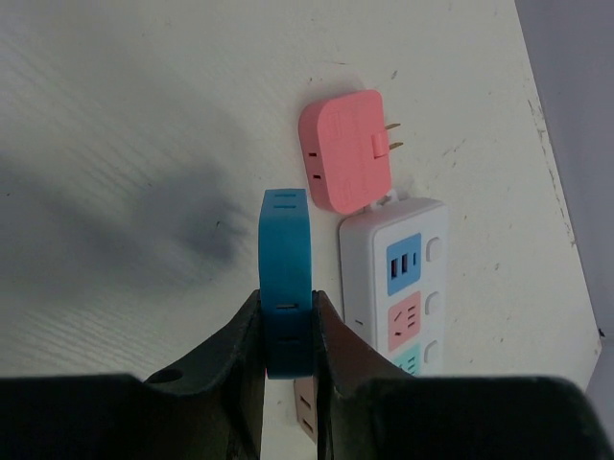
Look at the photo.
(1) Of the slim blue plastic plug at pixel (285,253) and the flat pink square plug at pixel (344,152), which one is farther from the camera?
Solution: Looks like the flat pink square plug.
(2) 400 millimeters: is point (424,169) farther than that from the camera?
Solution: No.
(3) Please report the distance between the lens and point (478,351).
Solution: Maybe 406 millimeters.
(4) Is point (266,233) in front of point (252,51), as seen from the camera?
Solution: Yes.
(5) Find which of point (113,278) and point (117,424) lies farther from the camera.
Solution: Point (113,278) is further.
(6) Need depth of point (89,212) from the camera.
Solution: Estimated at 148 millimeters.
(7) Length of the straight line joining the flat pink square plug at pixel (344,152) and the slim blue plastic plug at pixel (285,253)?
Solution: Estimated: 111 millimeters.
